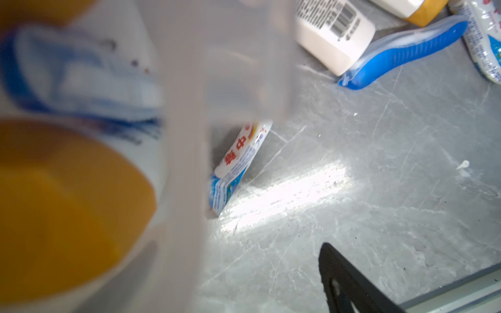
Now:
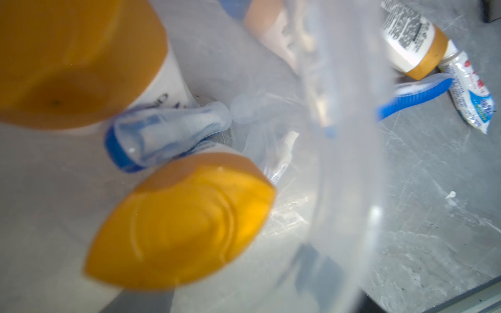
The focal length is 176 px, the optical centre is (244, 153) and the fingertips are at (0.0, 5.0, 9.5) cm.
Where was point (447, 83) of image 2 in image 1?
[460, 27]
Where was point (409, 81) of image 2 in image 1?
[411, 29]
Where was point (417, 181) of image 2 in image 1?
[422, 150]
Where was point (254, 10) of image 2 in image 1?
out of view
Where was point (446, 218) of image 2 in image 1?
[457, 191]
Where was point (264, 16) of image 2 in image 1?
out of view
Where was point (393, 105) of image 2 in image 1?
[389, 59]
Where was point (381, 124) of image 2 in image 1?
[378, 84]
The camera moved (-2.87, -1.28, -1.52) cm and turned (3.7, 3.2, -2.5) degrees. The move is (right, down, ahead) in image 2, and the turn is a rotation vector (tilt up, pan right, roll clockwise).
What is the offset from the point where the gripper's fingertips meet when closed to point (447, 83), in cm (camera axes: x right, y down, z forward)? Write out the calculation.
Same point in image 1: (460, 27)
Lens distortion: small, but non-square pixels can throw off triangulation
Depth ≈ 16.7 cm
Right of the camera ≈ 19.3 cm
Down from the camera ≈ -6.3 cm
From the fingertips = (right, down, depth) − fingertips = (19.3, -6.3, 16.7) − (0.0, 5.0, 9.5) = (19.3, -11.3, 7.2) cm
Between the fingers? no
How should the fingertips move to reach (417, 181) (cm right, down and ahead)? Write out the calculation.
Same point in image 1: (422, 150)
Lens distortion: small
With the camera's turn undone = (422, 150) rotated by (-3.7, -3.2, 2.5) degrees = (403, 168)
Parallax in x = 403 − 417 = -14 px
Pixels from centre = 403 − 244 = 159 px
Depth = (focal length × move right − pixels from centre × move ahead) / parallax = (176 × (-2.87) − 159 × (-1.52)) / (-14) = (-505.12 − (-241.68)) / (-14) = -263.44 / (-14) = 18.8 cm
Right of the camera ≈ 18.6 cm
Down from the camera ≈ 2.7 cm
From the fingertips = (right, down, depth) − fingertips = (18.6, 2.7, 18.8) − (0.0, 5.0, 9.5) = (18.6, -2.3, 9.3) cm
Between the fingers? no
